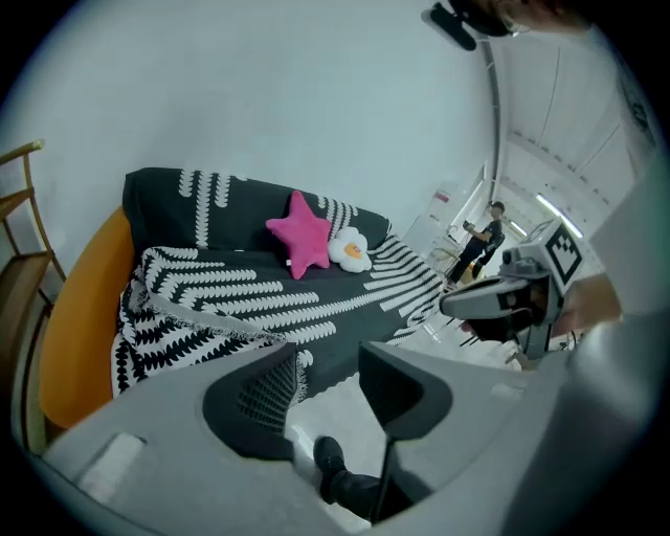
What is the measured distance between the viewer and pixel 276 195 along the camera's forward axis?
0.622m

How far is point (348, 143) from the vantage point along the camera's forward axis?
0.679 meters

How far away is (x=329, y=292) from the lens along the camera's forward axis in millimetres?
658

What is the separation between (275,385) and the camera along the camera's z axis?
0.084 metres

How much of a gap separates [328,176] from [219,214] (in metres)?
0.540

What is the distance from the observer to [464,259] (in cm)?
220.2

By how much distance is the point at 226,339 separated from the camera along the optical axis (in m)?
0.337

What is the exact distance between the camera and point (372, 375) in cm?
9.0

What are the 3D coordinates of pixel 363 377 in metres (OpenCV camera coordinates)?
(0.021, 0.079, 0.098)

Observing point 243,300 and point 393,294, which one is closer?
point 243,300

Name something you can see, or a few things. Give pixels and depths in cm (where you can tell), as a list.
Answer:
- sofa [85,313]
- black-and-white blanket [262,289]: 51.3 cm

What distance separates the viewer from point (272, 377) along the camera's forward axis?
82 millimetres

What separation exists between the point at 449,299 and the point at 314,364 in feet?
1.309

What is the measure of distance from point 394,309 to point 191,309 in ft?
2.710

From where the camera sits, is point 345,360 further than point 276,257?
No

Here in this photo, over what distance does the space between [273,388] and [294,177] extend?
77.2 cm

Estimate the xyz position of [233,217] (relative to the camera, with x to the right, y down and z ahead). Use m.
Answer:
(-0.388, -0.191, 0.545)

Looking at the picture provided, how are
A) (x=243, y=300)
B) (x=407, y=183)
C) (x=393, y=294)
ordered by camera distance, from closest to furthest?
(x=243, y=300)
(x=393, y=294)
(x=407, y=183)
